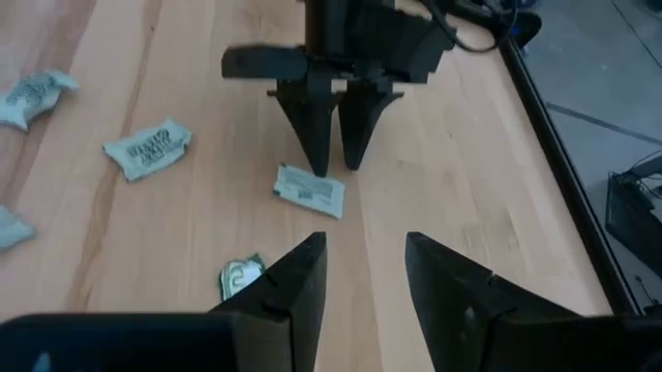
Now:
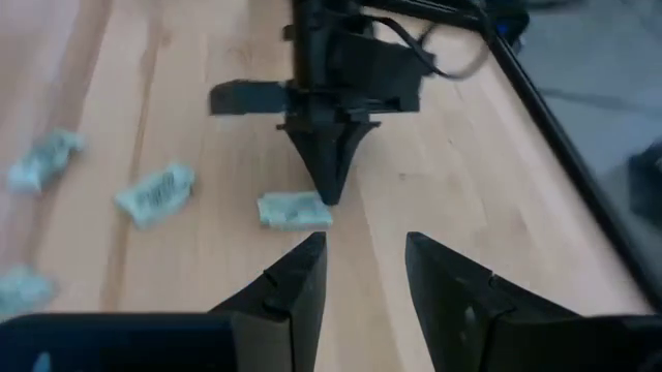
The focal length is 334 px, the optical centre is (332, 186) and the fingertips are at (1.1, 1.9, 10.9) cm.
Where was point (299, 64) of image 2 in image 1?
[313, 30]
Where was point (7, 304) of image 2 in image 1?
out of view
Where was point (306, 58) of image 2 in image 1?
[322, 23]
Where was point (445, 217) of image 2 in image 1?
[436, 210]
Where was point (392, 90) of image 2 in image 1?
[411, 63]
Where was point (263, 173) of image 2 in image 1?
[261, 141]
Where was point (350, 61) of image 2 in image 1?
[372, 29]
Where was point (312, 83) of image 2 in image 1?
[328, 50]
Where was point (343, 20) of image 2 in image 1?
out of view
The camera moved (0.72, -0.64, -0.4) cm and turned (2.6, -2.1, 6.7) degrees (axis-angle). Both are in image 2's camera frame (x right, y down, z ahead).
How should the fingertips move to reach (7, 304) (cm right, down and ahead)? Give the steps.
In image 1: out of view, so can't triangulate
Depth ≈ 18.8 cm
Right of the camera ≈ -18.6 cm
Down from the camera ≈ 6.7 cm
Offset = (right, down, depth) - fingertips = (-18.6, 6.7, 18.8) - (1.1, 1.9, 10.9) = (-19.7, 4.8, 7.9) cm
Is that point where the fingertips would close? no
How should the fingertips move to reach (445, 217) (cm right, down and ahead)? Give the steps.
In image 1: (436, 210)
Lens distortion: small
Without the rotation = (436, 210) rotated by (-2.6, 2.1, -6.7) degrees = (453, 212)
Parallax in x = 453 - 445 = 8 px, too small to triangulate
Depth ≈ 33.1 cm
Right of the camera = (x - centre x) * depth / focal length = (445 - 332) * 33.1 / 334 = 11.2 cm
Down from the camera = (y - centre y) * depth / focal length = (217 - 186) * 33.1 / 334 = 3.1 cm
Offset = (right, down, depth) - fingertips = (11.2, 3.1, 33.1) - (1.1, 1.9, 10.9) = (10.1, 1.2, 22.2) cm
Is that point where the fingertips would close? no
